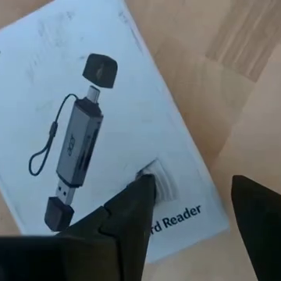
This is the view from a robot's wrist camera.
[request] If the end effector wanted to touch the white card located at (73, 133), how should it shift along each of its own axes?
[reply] 5.2 cm left, then 2.0 cm up, then 1.1 cm forward.
